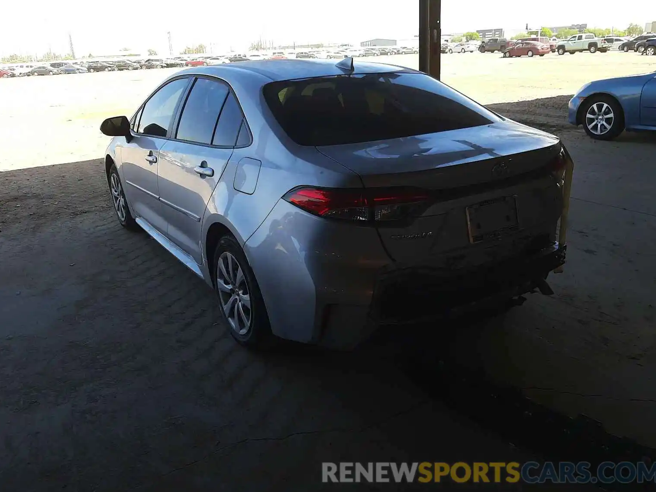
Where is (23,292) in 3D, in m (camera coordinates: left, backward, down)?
(2.35, -4.36, 0.35)

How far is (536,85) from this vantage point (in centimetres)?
1901

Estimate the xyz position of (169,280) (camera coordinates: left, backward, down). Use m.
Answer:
(1.24, -4.41, 0.27)

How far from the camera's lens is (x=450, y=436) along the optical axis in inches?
101

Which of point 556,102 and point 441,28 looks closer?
point 441,28

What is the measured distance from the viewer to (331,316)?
102 inches

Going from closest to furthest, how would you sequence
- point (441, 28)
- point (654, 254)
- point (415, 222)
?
point (415, 222)
point (654, 254)
point (441, 28)

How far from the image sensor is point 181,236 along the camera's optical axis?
389 cm

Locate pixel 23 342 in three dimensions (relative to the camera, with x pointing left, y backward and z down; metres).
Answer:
(1.93, -3.60, 0.61)

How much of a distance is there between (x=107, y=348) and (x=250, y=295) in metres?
1.09

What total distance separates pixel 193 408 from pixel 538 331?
2.04 meters

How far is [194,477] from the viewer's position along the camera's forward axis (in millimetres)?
2405

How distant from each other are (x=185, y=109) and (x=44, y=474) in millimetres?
2395

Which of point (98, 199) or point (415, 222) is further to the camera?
point (98, 199)

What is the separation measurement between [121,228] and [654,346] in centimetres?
480

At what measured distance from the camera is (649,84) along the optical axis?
840 cm

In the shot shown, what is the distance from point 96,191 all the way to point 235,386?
5409 millimetres

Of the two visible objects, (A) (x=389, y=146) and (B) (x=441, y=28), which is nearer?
(A) (x=389, y=146)

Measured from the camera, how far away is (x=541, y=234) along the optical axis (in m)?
2.87

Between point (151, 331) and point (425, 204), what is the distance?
6.90 feet

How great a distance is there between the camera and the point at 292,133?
113 inches

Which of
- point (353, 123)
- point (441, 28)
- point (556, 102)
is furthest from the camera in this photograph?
point (556, 102)

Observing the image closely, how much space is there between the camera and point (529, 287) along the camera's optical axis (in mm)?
2930
